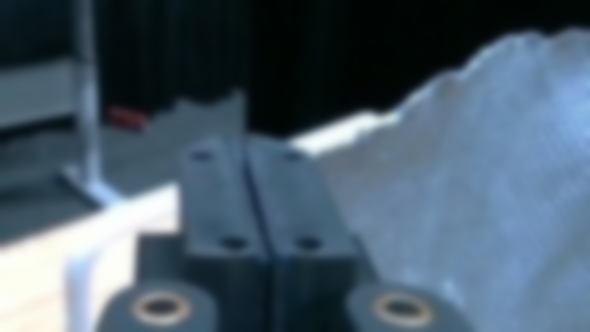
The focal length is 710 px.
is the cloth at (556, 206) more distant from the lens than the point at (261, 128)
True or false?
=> False
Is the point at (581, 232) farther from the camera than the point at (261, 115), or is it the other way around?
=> It's the point at (261, 115).
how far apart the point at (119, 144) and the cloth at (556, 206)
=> My estimate is 213 centimetres.
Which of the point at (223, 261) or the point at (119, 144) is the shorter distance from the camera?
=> The point at (223, 261).
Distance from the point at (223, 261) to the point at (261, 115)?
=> About 157 centimetres apart.
